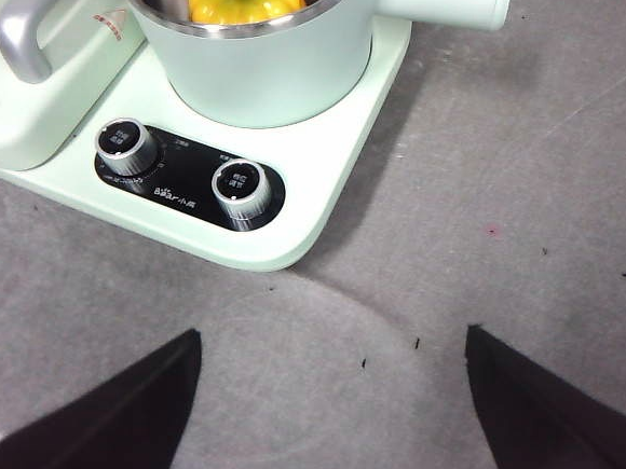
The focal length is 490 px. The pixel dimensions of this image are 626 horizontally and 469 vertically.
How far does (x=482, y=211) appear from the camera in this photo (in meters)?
0.35

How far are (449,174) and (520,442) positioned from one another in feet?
0.98

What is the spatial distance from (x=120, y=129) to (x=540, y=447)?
30.2cm

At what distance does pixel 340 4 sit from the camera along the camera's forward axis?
270mm

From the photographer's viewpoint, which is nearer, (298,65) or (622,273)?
(298,65)

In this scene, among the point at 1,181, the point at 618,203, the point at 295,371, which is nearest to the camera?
the point at 295,371

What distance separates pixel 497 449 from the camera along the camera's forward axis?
0.10m

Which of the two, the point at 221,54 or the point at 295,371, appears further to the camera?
the point at 295,371

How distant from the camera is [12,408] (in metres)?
0.32

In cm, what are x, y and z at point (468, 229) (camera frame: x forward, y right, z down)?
(34.9, 11.3, -0.4)

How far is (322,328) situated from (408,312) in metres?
0.06

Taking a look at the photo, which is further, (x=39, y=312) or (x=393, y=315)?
(x=39, y=312)

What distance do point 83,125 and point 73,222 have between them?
0.08 m

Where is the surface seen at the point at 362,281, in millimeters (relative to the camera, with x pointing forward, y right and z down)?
(339, 34, 33)

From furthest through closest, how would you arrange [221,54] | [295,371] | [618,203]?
1. [618,203]
2. [295,371]
3. [221,54]

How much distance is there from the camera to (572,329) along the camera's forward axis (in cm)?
31.1

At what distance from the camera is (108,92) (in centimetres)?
35.9

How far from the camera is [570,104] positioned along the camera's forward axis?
38.7cm

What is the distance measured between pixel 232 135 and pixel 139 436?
26.4 centimetres

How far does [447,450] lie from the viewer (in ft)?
0.95

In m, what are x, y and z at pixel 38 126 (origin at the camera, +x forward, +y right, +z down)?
(0.319, -0.176, -0.069)

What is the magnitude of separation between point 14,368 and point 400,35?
35.8cm

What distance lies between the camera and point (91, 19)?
1.123 feet
